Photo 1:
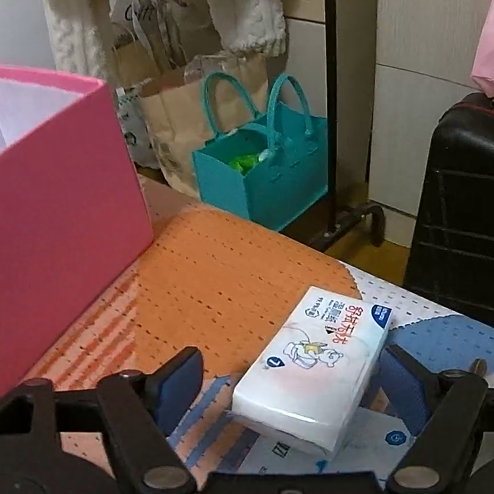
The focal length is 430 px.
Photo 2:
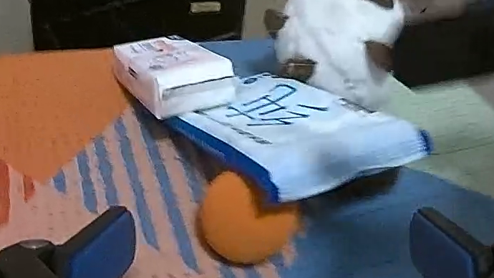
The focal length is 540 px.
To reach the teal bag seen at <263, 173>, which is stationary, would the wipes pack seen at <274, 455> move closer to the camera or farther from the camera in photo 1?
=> Farther.
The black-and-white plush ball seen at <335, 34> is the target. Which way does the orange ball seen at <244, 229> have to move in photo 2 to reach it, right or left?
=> Right.
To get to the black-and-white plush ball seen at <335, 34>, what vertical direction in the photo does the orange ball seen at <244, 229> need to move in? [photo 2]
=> Up.
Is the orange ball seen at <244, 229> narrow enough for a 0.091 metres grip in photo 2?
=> Yes.
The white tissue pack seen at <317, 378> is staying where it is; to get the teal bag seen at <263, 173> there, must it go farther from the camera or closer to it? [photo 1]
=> Closer.
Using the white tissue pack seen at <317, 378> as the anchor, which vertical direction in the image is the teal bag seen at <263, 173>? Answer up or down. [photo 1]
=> Up.
